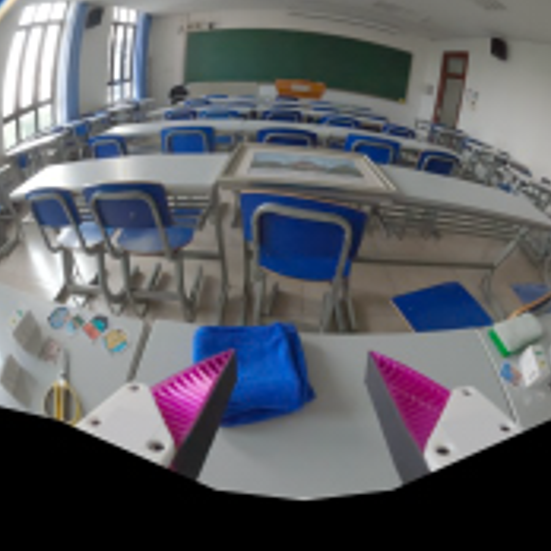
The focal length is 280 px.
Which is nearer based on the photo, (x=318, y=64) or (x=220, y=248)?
(x=220, y=248)

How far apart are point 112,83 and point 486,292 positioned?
6994mm

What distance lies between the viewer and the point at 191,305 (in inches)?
56.79

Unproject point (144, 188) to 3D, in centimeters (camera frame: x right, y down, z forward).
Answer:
(-44.8, -27.8, 82.2)

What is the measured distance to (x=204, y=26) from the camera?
410.7 centimetres

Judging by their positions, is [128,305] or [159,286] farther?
[159,286]

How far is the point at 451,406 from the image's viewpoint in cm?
8.1

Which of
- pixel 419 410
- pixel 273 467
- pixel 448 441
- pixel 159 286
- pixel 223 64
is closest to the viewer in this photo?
pixel 448 441

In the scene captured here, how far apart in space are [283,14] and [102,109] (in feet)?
14.372

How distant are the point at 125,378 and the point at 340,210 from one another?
2.145ft

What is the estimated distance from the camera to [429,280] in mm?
1812

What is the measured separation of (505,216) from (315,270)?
0.923m

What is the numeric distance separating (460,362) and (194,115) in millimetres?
2674

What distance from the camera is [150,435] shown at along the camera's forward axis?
7.1 centimetres

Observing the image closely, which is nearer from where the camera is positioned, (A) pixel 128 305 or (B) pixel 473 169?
(A) pixel 128 305

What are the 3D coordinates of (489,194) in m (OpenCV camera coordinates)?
(1.120, -0.404, 1.092)

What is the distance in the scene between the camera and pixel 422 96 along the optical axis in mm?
5295

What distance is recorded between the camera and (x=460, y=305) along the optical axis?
955mm

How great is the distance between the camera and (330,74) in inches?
198.33

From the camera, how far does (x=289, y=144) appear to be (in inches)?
61.19

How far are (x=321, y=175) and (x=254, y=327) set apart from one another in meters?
0.726

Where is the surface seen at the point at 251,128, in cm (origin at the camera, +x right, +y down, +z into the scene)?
(-18.2, -99.3, 169.9)

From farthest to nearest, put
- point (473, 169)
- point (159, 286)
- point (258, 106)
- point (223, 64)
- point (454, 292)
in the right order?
point (223, 64), point (473, 169), point (258, 106), point (159, 286), point (454, 292)
